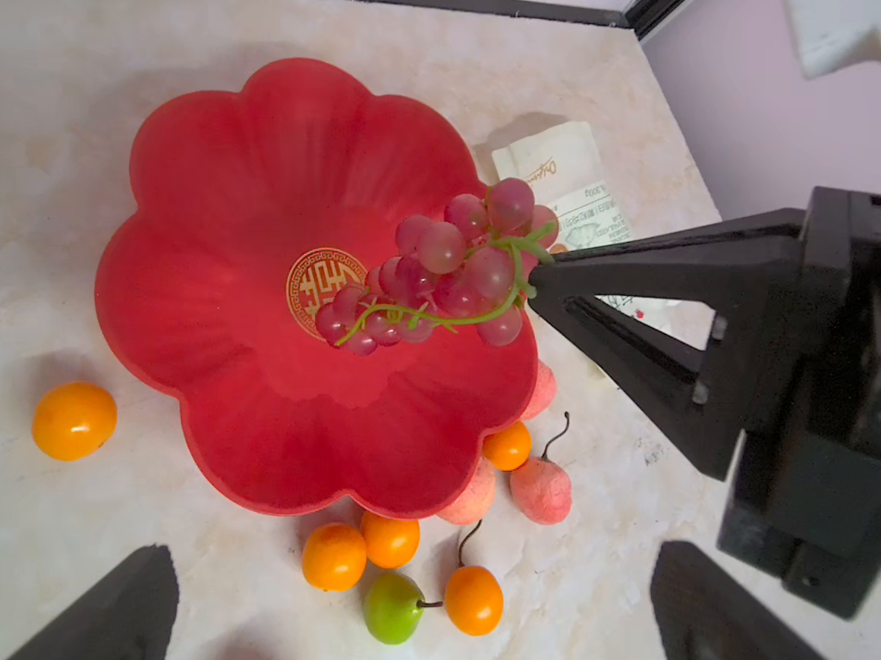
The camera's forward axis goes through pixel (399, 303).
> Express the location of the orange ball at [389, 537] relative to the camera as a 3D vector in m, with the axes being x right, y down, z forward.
(-0.011, 0.124, 0.270)
